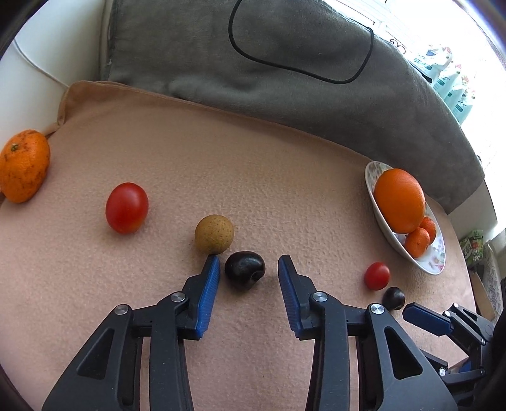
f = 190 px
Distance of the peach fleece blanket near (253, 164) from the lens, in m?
0.19
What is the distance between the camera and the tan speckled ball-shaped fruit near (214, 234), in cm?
11
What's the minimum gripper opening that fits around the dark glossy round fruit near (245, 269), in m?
0.02
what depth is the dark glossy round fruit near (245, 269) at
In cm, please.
11
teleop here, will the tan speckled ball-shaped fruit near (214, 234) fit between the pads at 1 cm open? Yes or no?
no
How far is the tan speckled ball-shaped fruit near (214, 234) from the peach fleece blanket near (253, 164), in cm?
10
